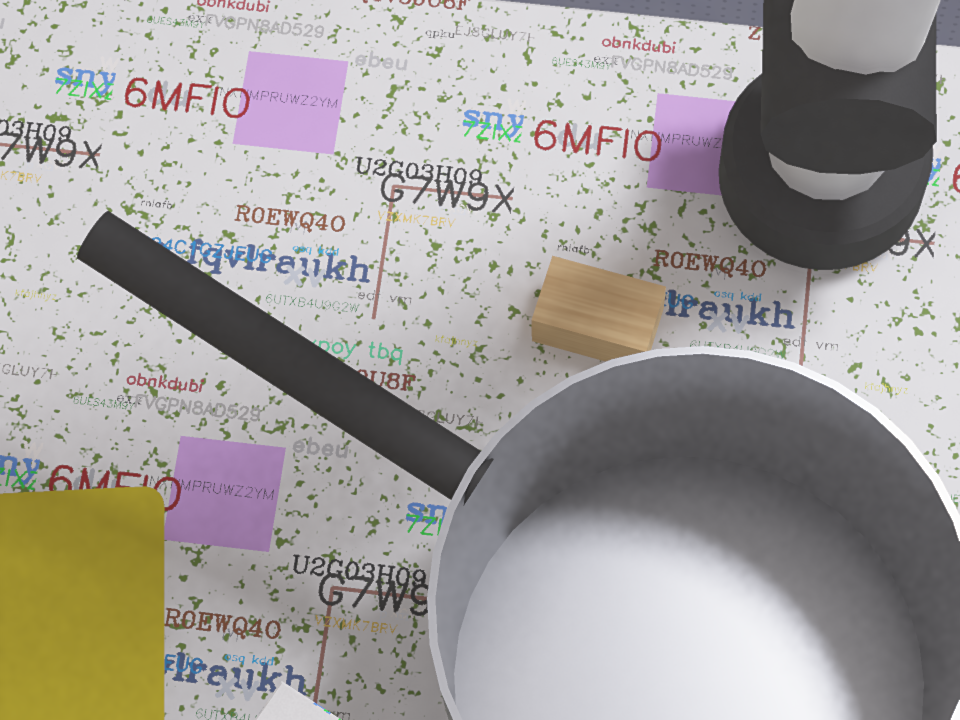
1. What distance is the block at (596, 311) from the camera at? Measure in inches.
43.1
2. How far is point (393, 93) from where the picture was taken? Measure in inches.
45.7
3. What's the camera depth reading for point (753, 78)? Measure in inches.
45.6
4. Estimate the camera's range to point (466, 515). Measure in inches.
39.1
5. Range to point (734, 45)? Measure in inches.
45.8
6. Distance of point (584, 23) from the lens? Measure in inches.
46.0
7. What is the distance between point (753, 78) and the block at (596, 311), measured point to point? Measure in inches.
5.5
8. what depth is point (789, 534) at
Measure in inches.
42.5
